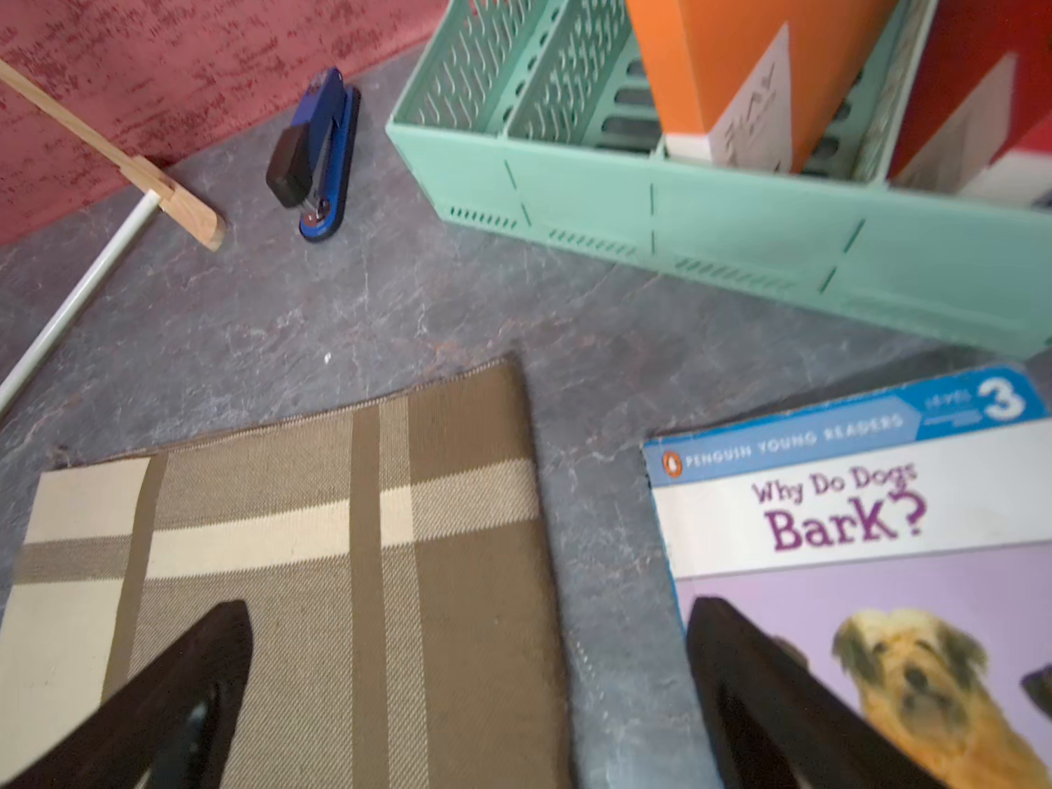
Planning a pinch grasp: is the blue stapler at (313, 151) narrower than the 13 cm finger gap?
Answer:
yes
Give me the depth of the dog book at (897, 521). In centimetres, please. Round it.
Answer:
20 cm
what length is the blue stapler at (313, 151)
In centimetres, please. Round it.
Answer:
13 cm
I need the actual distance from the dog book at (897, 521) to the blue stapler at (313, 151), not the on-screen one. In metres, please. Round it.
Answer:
0.42 m
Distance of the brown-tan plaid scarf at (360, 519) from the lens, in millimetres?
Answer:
299 mm
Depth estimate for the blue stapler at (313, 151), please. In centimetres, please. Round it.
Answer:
39 cm
